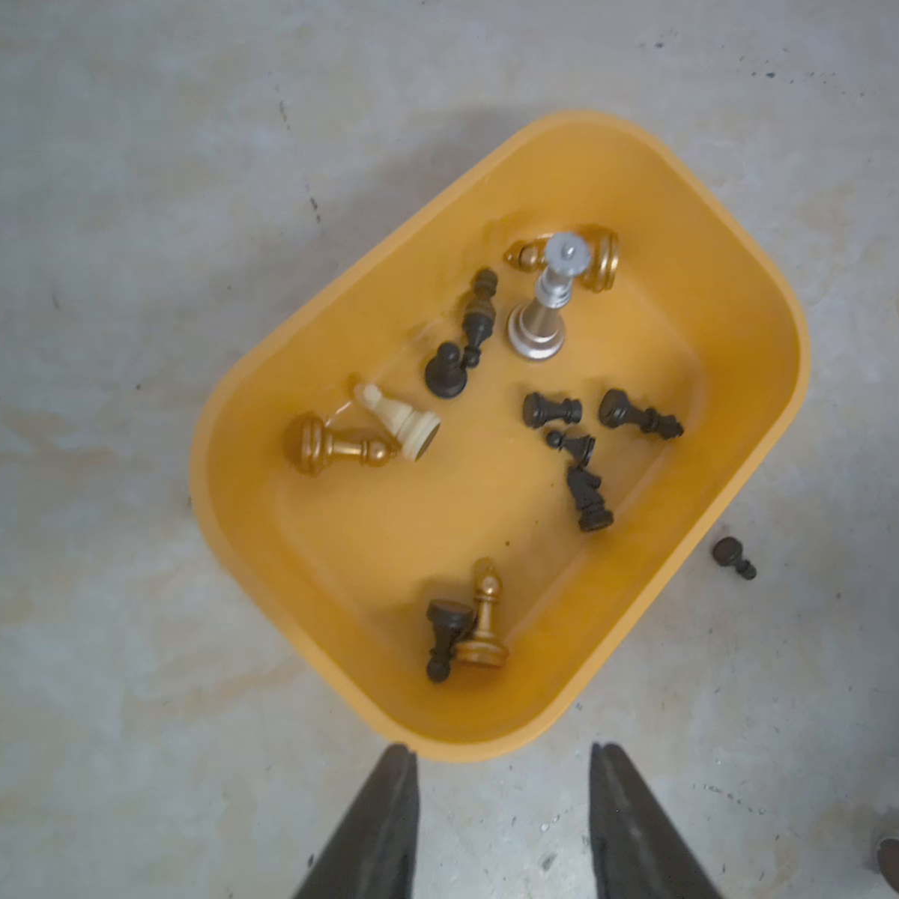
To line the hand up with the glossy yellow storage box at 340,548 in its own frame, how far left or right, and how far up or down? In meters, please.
To center the glossy yellow storage box at 340,548 on the tool axis, the gripper moves 0.066 meters to the left and 0.048 meters down.
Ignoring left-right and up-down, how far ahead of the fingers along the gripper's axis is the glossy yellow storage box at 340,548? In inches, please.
The glossy yellow storage box at 340,548 is 5.1 inches ahead.
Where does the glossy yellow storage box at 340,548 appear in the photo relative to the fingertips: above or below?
The glossy yellow storage box at 340,548 appears above the fingertips in the photo.
